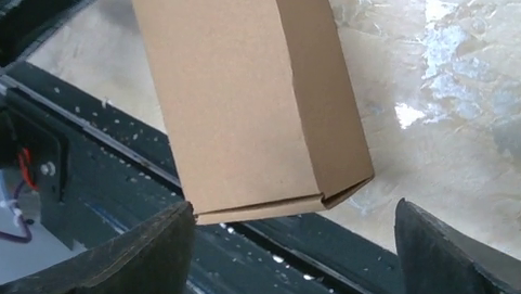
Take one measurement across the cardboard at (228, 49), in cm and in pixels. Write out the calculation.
Real span ≈ 10.2 cm
Opposite edges: (152, 70), (333, 21)
Span in the image = √((333 − 152)² + (70 − 21)²) = 188 px
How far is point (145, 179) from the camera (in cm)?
34.2
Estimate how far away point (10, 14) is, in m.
0.23
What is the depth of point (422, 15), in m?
0.20
